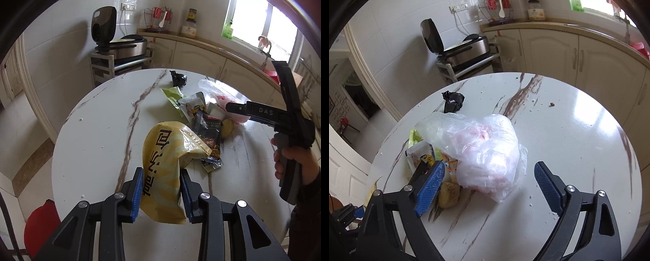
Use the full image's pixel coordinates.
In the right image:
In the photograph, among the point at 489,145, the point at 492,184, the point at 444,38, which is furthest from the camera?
the point at 444,38

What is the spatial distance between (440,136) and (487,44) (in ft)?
2.793

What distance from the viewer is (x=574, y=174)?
106 millimetres

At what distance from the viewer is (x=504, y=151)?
4.36 inches

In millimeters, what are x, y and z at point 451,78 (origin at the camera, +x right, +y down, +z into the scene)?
(-245, -337, 741)

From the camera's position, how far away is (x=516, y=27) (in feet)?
2.054

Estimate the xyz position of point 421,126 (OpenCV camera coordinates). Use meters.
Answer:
(-0.078, -0.003, 0.129)

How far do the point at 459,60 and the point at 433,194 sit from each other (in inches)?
30.82

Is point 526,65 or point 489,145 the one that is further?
point 526,65

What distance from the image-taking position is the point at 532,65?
2.556 feet

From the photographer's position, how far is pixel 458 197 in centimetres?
11.7

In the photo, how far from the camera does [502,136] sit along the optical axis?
0.408 feet

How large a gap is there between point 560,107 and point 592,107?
0.062 metres

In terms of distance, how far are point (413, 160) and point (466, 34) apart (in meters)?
1.089

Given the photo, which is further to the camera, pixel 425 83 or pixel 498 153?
pixel 425 83

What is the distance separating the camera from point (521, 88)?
22.4cm

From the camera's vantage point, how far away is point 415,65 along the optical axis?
72.3 cm
